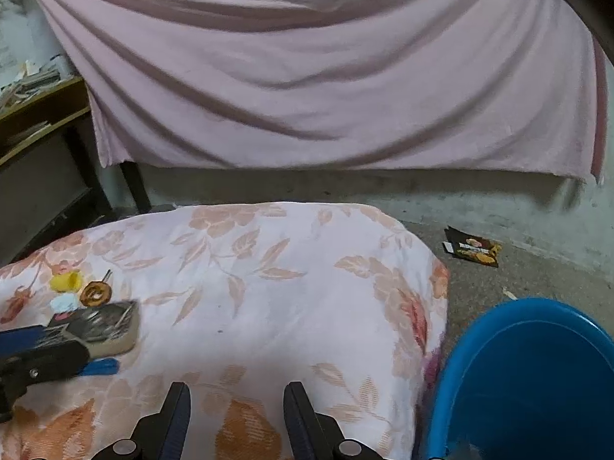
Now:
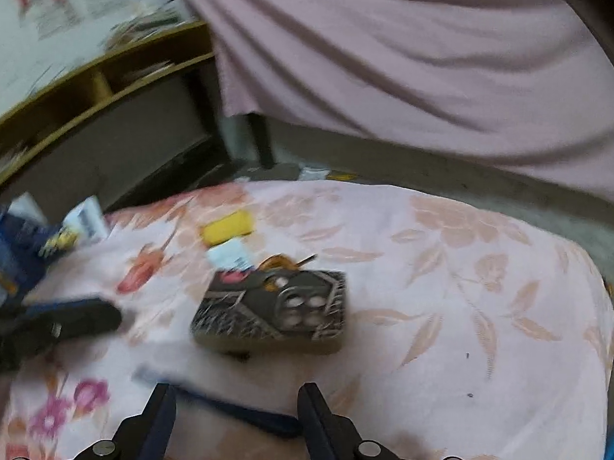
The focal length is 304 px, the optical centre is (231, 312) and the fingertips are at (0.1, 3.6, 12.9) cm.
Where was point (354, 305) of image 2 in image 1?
[143, 296]
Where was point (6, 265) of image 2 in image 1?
out of view
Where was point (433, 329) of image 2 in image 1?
[196, 296]
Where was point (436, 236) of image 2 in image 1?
[203, 233]
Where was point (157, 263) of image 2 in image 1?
[26, 298]
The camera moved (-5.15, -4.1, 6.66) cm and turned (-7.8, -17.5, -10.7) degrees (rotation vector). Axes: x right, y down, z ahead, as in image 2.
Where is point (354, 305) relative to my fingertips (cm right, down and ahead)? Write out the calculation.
Match in image 1: (143, 296)
Lens distortion: too large to triangulate
Depth by eye ≈ 13.8 cm
Right of the camera ≈ 5.9 cm
Down from the camera ≈ -0.3 cm
Offset = (right, down, depth) - fingertips = (5.9, -0.3, 13.8) - (0.1, 3.6, 12.9) = (5.8, -3.9, 0.9) cm
Would the fingertips close on that exact spot? no
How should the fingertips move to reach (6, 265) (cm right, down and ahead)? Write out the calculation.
Match in image 1: out of view, so can't triangulate
Depth by eye ≈ 20.9 cm
Right of the camera ≈ -19.7 cm
Down from the camera ≈ -4.1 cm
Offset = (right, down, depth) - fingertips = (-19.7, -4.1, 20.9) - (0.1, 3.6, 12.9) = (-19.8, -7.7, 8.0) cm
Would the fingertips close on that exact spot? no
